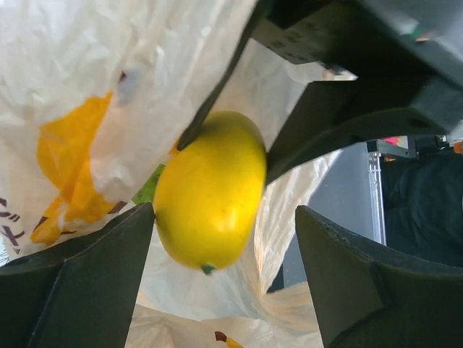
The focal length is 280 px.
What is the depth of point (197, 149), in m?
0.15
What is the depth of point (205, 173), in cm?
14.2
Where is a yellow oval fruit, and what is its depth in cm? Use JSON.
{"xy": [210, 188], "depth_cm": 13.9}
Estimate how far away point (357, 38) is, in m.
0.10
